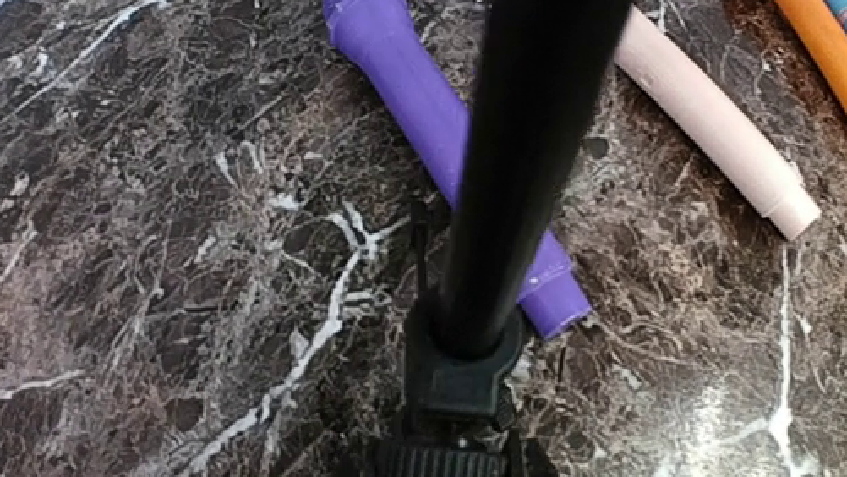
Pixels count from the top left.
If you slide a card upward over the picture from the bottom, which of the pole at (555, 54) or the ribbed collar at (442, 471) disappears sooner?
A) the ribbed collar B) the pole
A)
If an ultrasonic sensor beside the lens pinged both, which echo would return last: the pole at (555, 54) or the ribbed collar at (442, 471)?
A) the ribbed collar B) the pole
A)
